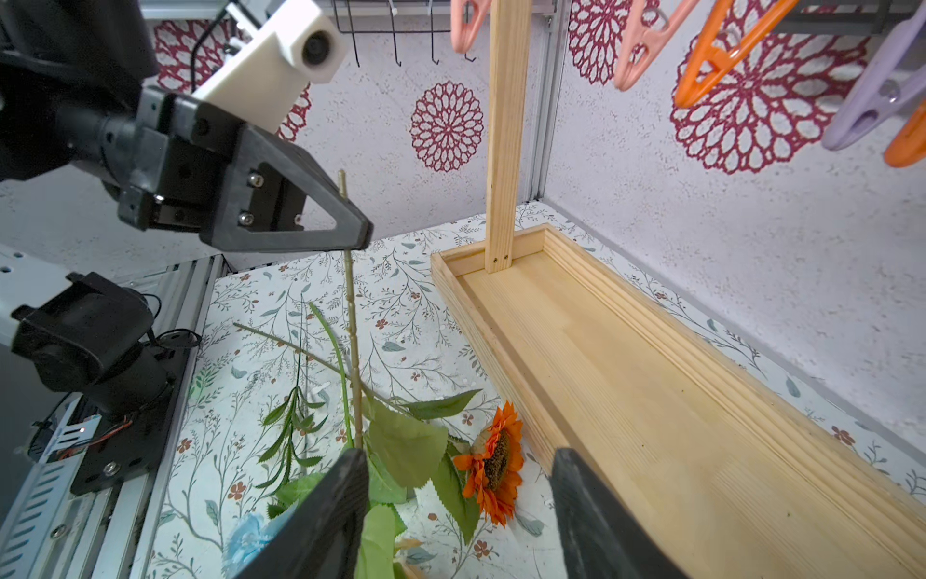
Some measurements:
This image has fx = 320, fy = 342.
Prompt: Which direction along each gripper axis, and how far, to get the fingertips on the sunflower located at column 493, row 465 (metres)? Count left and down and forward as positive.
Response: (-0.028, 0.168, 0.123)

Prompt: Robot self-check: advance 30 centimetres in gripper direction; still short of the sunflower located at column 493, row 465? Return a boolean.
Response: False

